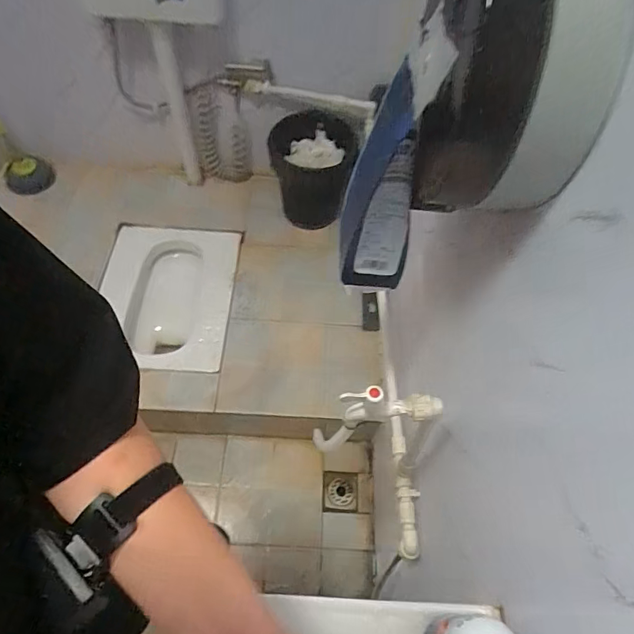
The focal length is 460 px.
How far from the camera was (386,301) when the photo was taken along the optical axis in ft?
3.507

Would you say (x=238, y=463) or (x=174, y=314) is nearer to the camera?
(x=238, y=463)

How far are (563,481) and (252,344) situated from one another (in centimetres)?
85.9

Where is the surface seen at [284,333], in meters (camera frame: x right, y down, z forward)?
(-0.100, 0.050, 1.407)

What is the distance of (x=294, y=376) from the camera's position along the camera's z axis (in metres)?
1.317

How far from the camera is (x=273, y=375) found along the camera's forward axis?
1314mm

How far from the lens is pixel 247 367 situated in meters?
1.323

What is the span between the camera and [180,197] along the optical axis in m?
1.605

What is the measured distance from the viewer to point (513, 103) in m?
0.450

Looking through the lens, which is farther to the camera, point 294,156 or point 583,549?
point 294,156

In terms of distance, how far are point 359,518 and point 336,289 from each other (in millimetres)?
686

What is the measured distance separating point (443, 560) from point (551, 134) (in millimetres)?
915

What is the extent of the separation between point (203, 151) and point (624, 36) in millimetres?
1393

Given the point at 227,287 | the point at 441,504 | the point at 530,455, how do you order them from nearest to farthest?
the point at 530,455, the point at 441,504, the point at 227,287

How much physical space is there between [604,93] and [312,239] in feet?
3.885

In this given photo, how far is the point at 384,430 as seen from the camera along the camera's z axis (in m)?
1.329

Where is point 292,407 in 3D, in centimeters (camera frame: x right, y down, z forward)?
(-6.7, 24.8, 125.0)

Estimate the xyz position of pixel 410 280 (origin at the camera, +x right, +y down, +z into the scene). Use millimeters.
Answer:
(199, -77, 971)

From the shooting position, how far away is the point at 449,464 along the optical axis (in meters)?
0.985

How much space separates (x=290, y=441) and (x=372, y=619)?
0.891m

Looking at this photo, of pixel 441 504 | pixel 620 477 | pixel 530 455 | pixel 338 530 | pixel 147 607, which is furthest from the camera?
pixel 338 530

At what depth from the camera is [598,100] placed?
1.304 feet

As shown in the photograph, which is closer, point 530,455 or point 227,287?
point 530,455
